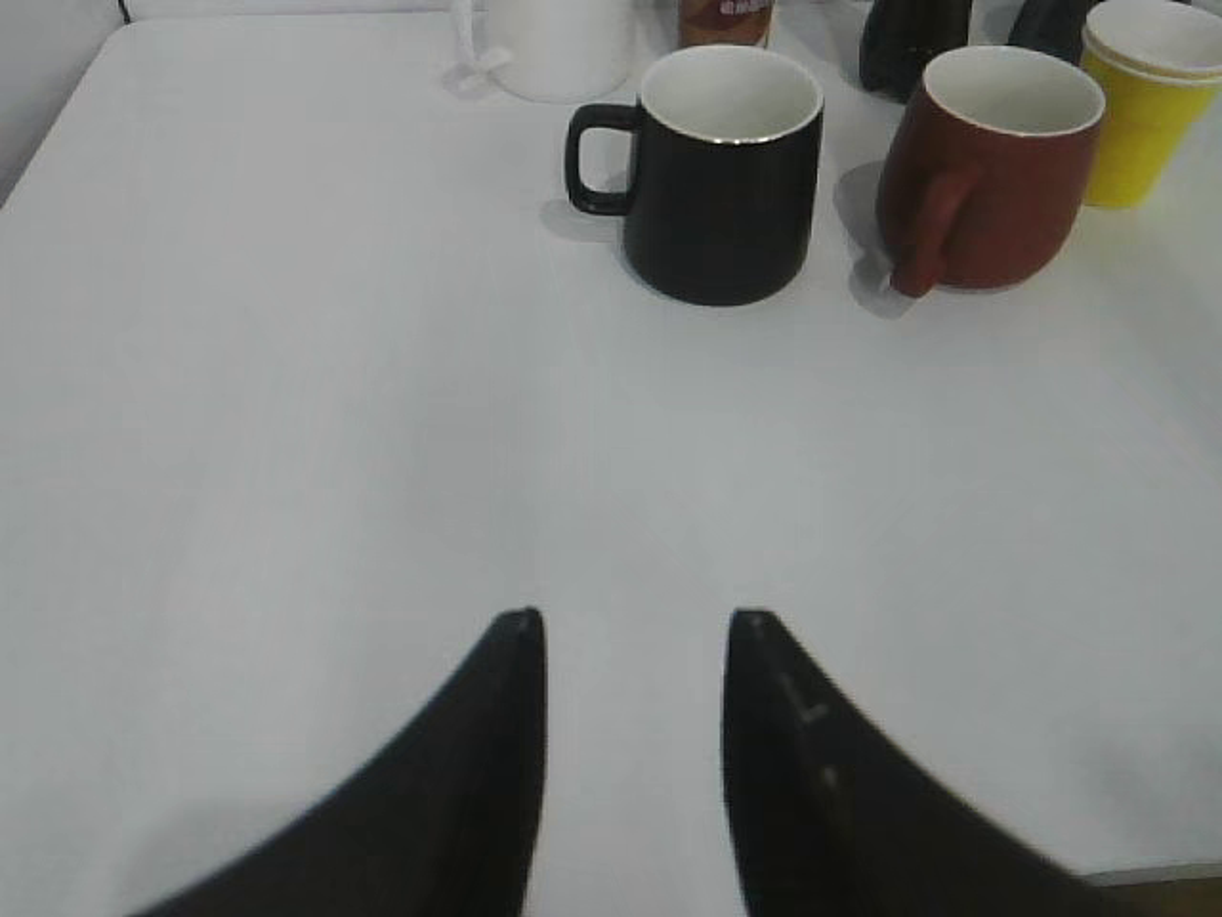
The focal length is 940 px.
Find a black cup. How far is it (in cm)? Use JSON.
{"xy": [716, 172], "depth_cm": 38.6}
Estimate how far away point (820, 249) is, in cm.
46.3
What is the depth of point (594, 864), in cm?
26.9
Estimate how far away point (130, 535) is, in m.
0.345
